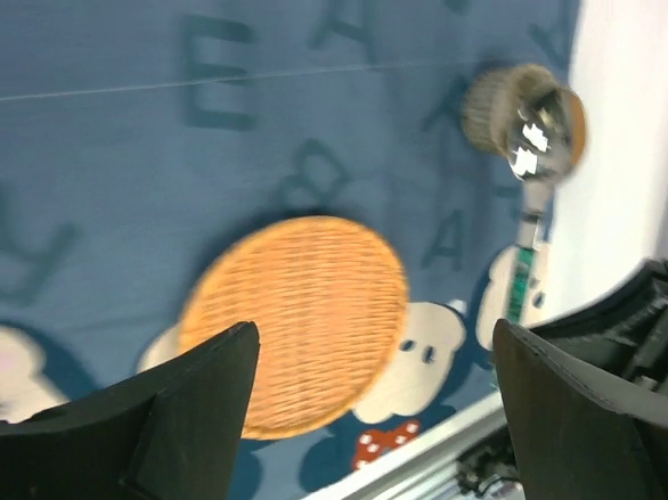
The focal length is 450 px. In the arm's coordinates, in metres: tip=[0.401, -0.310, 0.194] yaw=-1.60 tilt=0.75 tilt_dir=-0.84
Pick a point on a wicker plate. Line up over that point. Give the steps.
Wicker plate: pixel (320, 284)
Spot straight below the gripper: (225, 221)
Error right in the image ≈ 0.062 m
Error up in the image ≈ -0.056 m
Image right, in the arm's axes = (cos(yaw), sin(yaw)) = (cos(-1.60), sin(-1.60)) = (-0.029, -1.000)
Image up, in the arm's axes = (-sin(yaw), cos(yaw)) = (1.000, -0.029)
Move = error right × image right + error up × image up = 0.062 × (-0.029, -1.000) + (-0.056) × (1.000, -0.029) = (-0.058, -0.060) m
Target = tip + move = (0.401, -0.310) + (-0.058, -0.060) = (0.343, -0.370) m
Length of the move = √((-0.058)² + (-0.060)²) = 0.083 m
Lined up already (within 0.02 m)? 0.083 ≥ 0.02, so no
